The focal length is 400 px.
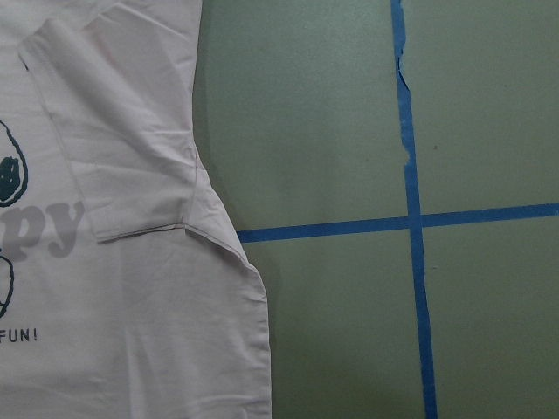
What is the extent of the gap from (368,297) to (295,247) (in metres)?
0.069

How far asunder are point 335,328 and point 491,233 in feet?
0.472

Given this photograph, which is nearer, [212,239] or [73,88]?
[212,239]

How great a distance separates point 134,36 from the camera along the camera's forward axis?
328 millimetres

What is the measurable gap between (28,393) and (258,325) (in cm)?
19.2

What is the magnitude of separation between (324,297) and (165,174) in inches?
6.32

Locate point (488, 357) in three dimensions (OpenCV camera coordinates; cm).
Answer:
(16.3, 11.7, 31.6)

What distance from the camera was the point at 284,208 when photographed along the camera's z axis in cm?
32.4

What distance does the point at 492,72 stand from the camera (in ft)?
1.052

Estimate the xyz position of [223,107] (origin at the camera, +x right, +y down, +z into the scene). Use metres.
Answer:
(-0.046, -0.081, 0.326)

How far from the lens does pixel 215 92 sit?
12.87 inches

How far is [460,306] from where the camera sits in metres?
0.318

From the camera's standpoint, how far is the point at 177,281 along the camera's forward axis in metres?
0.322

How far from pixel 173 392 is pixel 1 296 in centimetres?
15.9

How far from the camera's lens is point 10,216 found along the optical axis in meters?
0.326

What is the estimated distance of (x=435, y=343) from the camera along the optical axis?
0.318 meters

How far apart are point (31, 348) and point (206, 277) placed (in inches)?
5.96

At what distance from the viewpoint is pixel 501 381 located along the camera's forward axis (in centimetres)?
31.6

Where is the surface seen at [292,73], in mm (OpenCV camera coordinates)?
(9, -108, 325)
